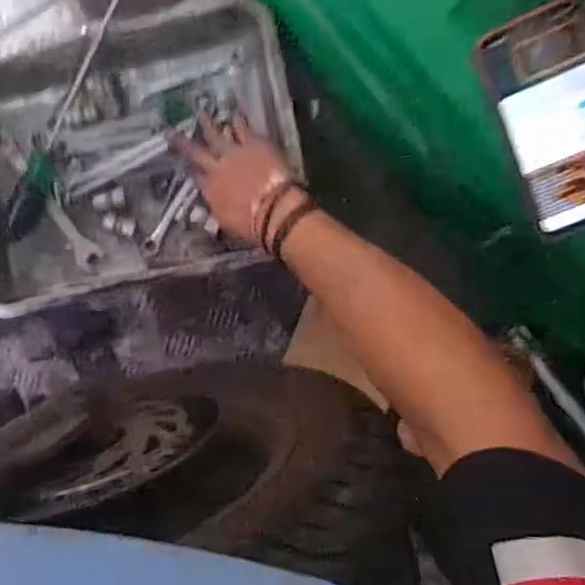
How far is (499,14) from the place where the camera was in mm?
525

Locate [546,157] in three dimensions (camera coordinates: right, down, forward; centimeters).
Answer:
(19.5, -10.2, 50.0)

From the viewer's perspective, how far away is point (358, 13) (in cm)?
59.6

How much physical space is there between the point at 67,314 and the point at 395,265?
17.15 inches

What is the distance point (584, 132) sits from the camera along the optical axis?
0.496 meters

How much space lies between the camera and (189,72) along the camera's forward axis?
27.89 inches

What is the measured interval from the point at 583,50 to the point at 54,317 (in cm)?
57.6

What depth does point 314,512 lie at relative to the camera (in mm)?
317

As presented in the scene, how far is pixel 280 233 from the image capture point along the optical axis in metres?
0.510

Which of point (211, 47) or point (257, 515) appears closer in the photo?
point (257, 515)

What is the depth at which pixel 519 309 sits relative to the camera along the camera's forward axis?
678mm

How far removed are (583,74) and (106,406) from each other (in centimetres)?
44.2

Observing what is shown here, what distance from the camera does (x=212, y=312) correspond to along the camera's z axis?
703mm

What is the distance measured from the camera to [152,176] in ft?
2.305

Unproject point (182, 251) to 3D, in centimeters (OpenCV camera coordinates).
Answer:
(-13.2, -4.6, 69.6)

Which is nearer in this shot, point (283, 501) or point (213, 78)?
point (283, 501)

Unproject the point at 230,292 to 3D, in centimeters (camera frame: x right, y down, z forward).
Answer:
(-7.6, 0.3, 70.4)

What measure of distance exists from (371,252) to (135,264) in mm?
356

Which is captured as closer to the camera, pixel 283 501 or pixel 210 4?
pixel 283 501

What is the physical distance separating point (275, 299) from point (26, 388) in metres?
0.324

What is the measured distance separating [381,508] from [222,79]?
538 mm
